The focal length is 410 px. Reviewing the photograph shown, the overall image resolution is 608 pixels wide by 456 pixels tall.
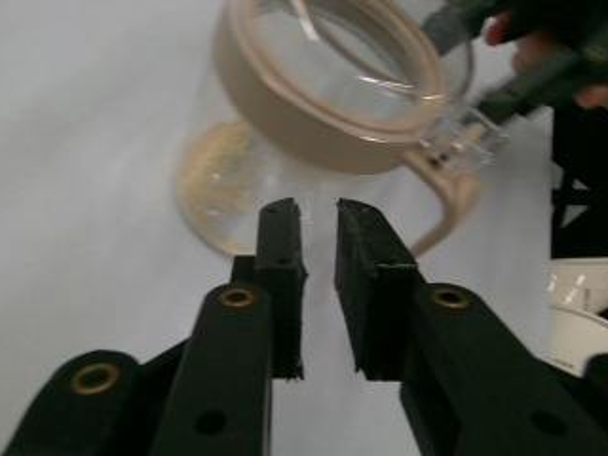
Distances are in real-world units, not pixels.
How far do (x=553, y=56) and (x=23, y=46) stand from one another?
0.237m

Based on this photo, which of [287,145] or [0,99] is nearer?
[287,145]

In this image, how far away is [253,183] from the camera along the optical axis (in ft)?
0.679

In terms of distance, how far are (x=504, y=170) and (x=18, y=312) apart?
309mm

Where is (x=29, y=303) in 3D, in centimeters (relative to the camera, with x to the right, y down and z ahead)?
(-9.9, 2.7, 14.1)

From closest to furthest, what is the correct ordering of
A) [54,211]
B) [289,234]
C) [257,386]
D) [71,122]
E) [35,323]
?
[257,386]
[289,234]
[35,323]
[54,211]
[71,122]

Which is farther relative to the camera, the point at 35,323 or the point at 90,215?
the point at 90,215

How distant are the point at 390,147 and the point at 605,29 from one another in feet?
0.401

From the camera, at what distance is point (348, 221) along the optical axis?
9.6cm

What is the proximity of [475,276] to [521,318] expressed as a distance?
0.036 m

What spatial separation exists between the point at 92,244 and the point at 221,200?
0.061 meters

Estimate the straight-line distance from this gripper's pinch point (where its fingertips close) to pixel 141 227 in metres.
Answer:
0.094

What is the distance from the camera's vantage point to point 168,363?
0.218ft

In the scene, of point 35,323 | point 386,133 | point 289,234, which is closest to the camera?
point 289,234

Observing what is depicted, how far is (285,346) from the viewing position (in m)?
0.080

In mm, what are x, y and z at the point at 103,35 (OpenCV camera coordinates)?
(-107, -103, 212)

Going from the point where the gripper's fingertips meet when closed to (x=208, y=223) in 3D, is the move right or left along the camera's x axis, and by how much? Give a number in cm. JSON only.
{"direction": "left", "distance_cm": 4.6}

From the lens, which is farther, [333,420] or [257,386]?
[333,420]

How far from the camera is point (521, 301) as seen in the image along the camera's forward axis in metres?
0.257

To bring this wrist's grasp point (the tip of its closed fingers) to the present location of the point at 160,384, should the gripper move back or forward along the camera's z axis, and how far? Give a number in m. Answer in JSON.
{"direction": "back", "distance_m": 0.048}

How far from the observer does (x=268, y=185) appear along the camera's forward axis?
0.686 feet

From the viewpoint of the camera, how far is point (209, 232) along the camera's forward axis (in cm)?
18.4

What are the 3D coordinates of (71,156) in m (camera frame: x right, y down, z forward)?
(-0.102, -0.031, 0.173)

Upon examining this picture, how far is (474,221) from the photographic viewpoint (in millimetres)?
270

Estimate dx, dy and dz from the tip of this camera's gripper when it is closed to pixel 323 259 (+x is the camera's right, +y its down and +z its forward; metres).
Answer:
(0.007, 0.013, 0.093)

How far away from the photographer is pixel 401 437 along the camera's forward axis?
18.2 centimetres

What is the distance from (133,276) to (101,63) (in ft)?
0.382
